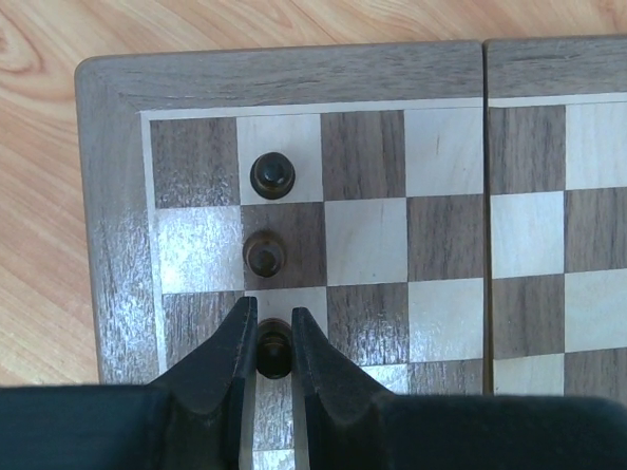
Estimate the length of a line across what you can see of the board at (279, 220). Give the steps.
Actual size ≈ 14.3 cm
Edges: (87, 224), (485, 217)
Size in pixels = sqrt((485 - 87)^2 + (224 - 217)^2) = 398 px
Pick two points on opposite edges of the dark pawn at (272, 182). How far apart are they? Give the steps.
Actual size ≈ 1.4 cm
Edges: (272, 152), (272, 199)
Size in pixels = 199 - 152 = 47 px
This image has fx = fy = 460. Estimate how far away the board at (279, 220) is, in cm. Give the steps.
Depth = focal length * actual size / size in pixels = 460 * 14.3 / 398 = 16.5 cm
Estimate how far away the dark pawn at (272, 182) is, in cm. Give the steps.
Depth = focal length * actual size / size in pixels = 460 * 1.4 / 47 = 13.7 cm
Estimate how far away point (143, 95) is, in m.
0.16
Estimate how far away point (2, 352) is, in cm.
18.9
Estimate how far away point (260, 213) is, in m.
0.16
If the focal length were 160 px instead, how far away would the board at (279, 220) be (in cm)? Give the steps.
Depth = focal length * actual size / size in pixels = 160 * 14.3 / 398 = 5.7 cm
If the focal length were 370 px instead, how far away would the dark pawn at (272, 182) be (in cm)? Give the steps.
Depth = focal length * actual size / size in pixels = 370 * 1.4 / 47 = 11.0 cm
